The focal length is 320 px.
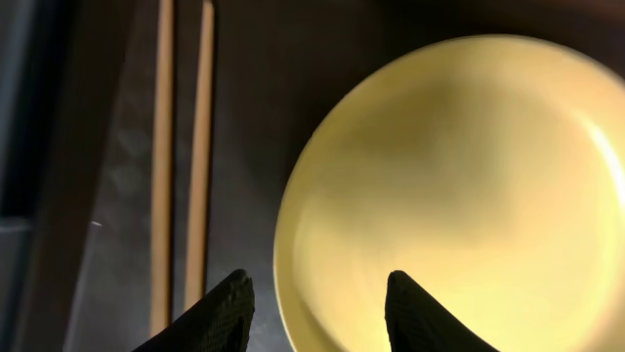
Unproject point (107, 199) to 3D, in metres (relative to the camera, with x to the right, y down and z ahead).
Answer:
(-0.094, 0.010, 0.142)

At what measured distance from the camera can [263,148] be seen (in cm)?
14.6

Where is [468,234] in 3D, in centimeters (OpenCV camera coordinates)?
(7.5, 2.8, 15.5)

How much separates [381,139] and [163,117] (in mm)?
99

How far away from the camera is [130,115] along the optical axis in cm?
14.0

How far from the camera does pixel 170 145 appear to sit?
0.14 metres

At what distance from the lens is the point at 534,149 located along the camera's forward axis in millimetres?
153

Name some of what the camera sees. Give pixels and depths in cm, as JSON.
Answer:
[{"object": "chopsticks", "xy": [200, 156], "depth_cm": 14.3}, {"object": "plate", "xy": [459, 196], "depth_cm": 15.4}]

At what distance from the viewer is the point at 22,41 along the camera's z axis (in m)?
0.11

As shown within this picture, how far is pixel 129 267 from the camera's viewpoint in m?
0.14

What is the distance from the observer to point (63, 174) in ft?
0.44

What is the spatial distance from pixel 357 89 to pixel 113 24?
0.11m

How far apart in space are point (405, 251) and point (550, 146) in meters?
0.09

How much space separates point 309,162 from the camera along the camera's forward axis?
0.480 feet

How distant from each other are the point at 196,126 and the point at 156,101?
20 mm
